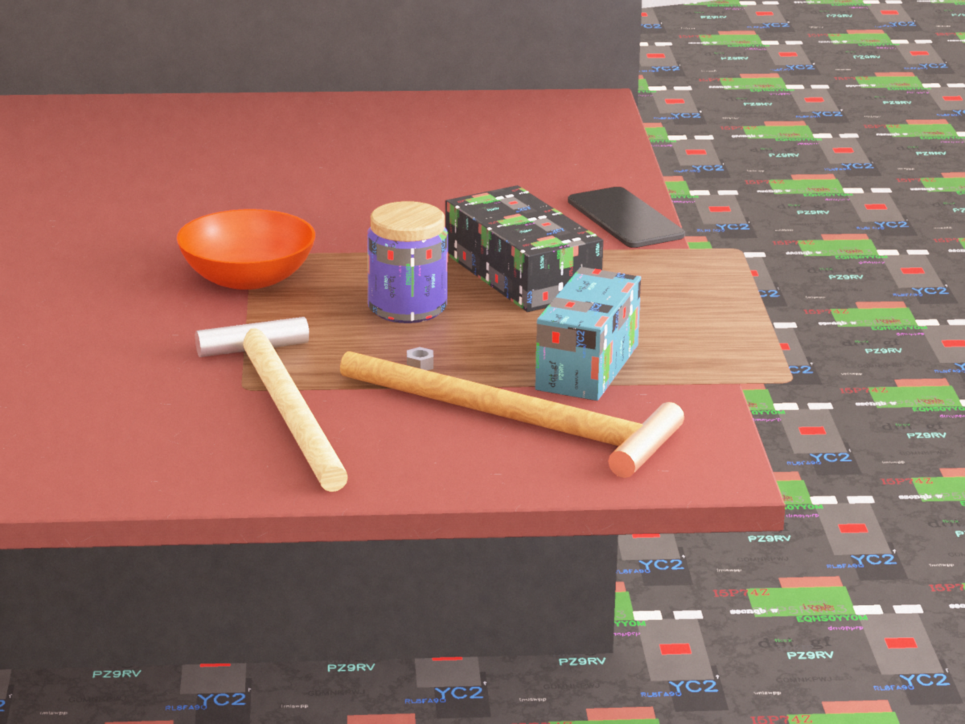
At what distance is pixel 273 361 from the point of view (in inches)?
88.75

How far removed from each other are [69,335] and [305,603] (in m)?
1.09

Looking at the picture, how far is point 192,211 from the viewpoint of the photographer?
265.7 centimetres

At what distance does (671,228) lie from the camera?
102.85 inches

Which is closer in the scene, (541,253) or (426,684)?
(541,253)

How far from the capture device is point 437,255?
7.779ft

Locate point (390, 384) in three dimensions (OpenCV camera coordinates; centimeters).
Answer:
(-8.9, 2.2, 224.9)

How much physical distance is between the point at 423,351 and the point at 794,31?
3.98 meters

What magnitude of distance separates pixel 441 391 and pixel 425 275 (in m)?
0.19

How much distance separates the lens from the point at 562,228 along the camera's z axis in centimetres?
246.2

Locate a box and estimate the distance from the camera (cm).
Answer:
(519, 244), 242.0 cm

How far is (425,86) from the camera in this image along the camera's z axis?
9.953 feet

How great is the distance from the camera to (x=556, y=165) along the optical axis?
280.3 centimetres

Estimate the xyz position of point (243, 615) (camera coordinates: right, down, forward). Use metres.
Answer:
(-0.346, 0.367, 3.370)

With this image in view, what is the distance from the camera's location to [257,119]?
9.619ft

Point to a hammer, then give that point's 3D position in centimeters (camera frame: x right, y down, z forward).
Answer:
[280,385], at (-19.2, 2.2, 221.1)

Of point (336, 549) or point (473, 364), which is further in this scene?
point (336, 549)

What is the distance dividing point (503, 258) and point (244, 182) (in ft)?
1.43
